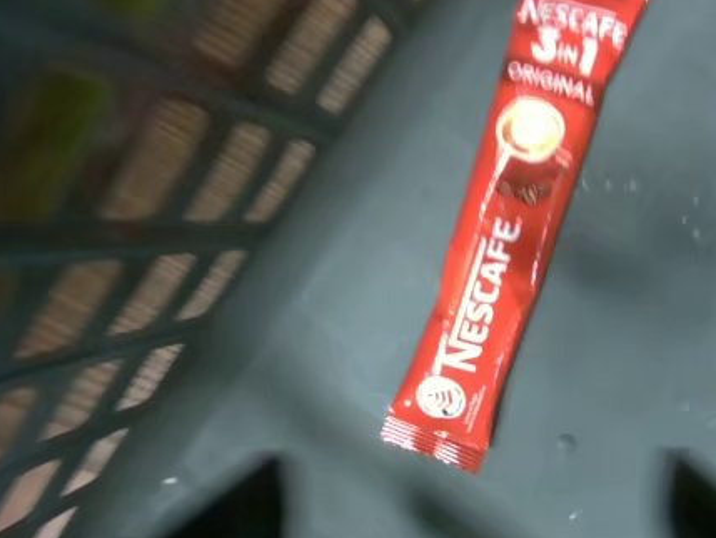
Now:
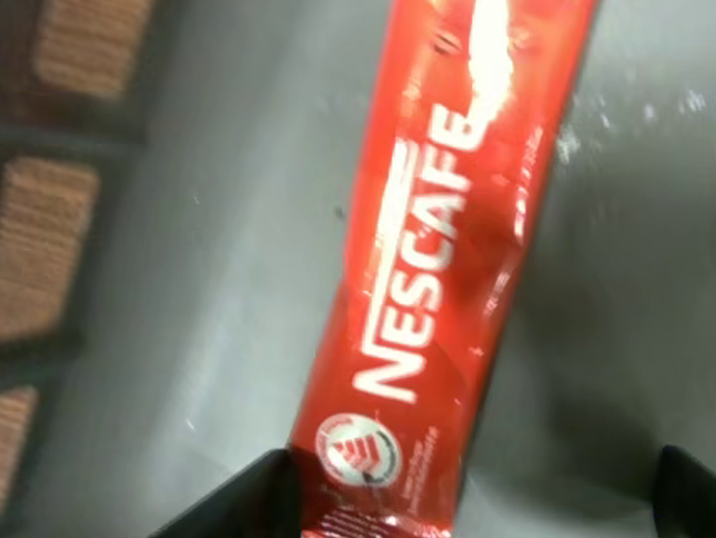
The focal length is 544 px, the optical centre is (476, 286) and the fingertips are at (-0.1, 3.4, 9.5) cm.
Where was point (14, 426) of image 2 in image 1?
[172, 279]
